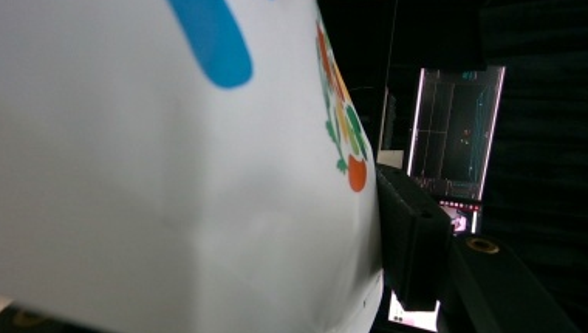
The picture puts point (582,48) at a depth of 1.46 m.
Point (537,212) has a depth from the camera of 1.61 m.
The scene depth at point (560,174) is 1.55 m.
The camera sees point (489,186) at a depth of 1.64 m.
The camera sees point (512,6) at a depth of 1.50 m.
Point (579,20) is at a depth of 1.45 m.
